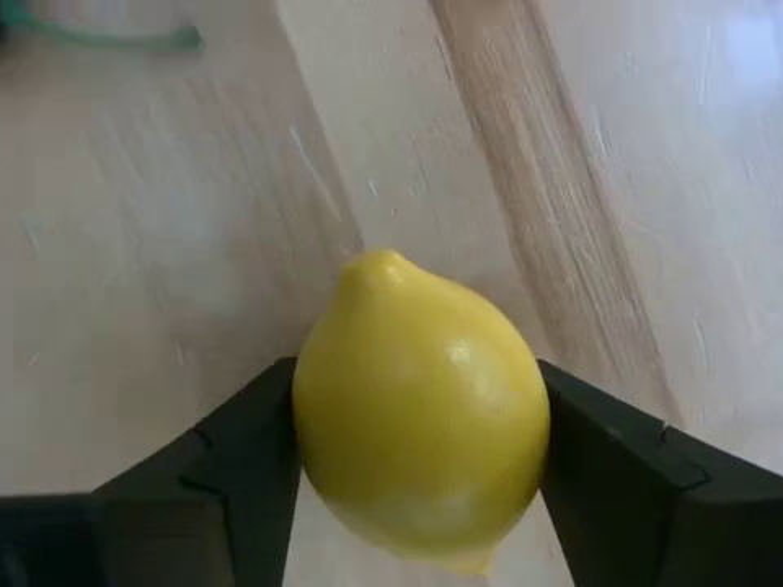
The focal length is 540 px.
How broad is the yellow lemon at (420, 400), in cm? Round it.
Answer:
4 cm
